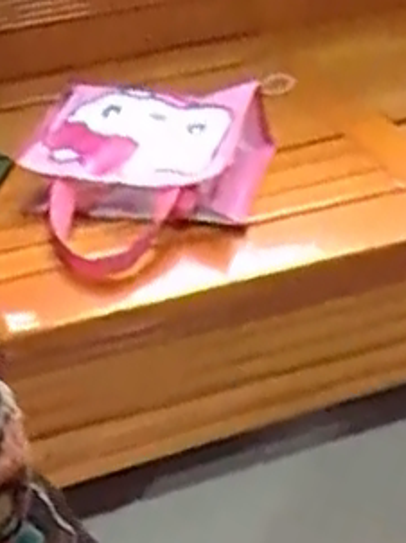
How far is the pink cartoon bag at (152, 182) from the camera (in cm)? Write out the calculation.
Endpoints: (17, 159), (271, 157)
Real size ≈ 26.9 cm
Apparent size = √((271 − 17)² + (159 − 157)²) = 254 px
Focal length ≈ 1010 px
Depth = focal length × real size ÷ apparent size = 1010 × 26.9 ÷ 254 = 107.0 cm
